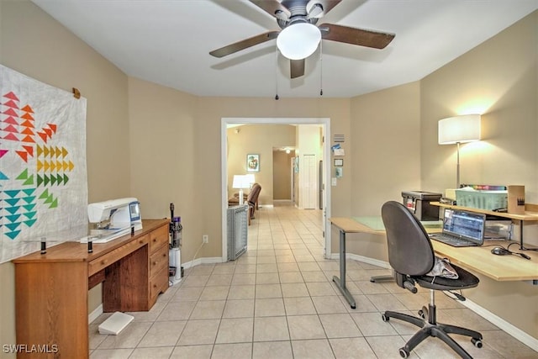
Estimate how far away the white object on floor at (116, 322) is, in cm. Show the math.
Edges: (102, 334), (127, 313)
Actual size ≈ 28.1 cm
Apparent size = √((127 − 102)² + (334 − 313)²) = 33 px
Focal length ≈ 230 px
Distance from the camera = focal length × actual size / apparent size = 230 × 28.1 / 33 = 195.8 cm
